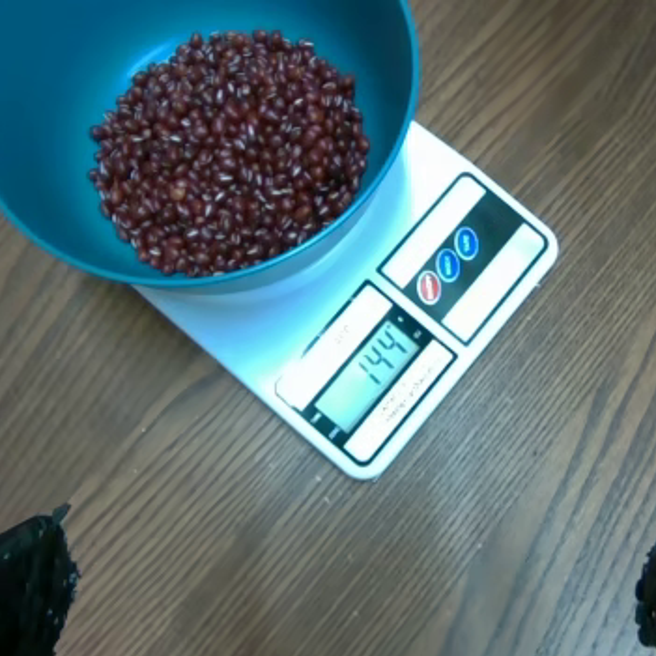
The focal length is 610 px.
Operator: The bowl located at (30, 94) — how much sideways and how much up or down to line up? Answer in a sentence.
Robot: Move the gripper 13.9 cm to the left and 5.3 cm up.
Operator: how far is the scale located at (496, 281) away from the gripper tips
Tell me briefly.
Robot: Approximately 21.3 cm.
